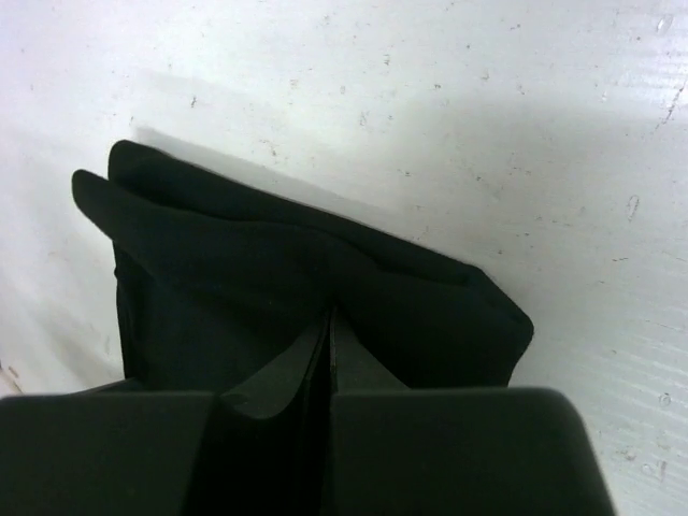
The range from the camera to point [194, 27] is 7.1 inches.
Comparing point [212, 263] and point [575, 129], the more distant object is point [212, 263].
Of the two, point [264, 399] and point [125, 163], the farther is point [125, 163].
Between point [196, 309] and point [212, 263], the distance is 1.4 inches.
From the viewpoint of this photo, point [196, 309] is 7.8 inches away.
Point [264, 399] lies at a distance from point [575, 129] of about 3.8 inches.
The straight-line distance between point [125, 163] and point [194, 27] is 2.9 inches.
The picture puts point [235, 362] at a depth of 7.7 inches.
